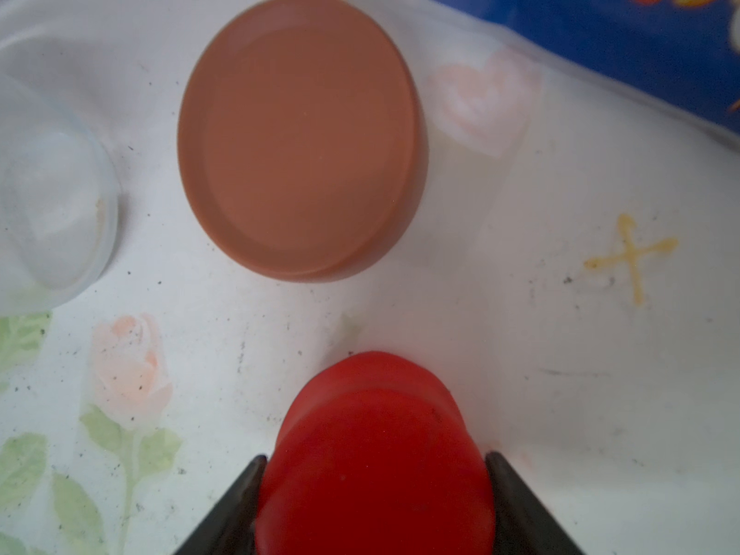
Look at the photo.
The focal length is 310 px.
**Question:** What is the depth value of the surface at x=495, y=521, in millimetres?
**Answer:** ~76 mm

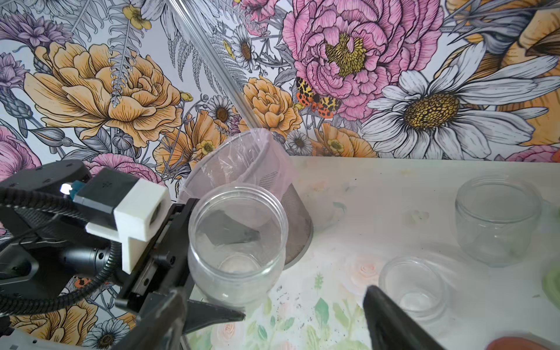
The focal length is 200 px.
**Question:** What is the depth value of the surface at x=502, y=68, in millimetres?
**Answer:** ~334 mm

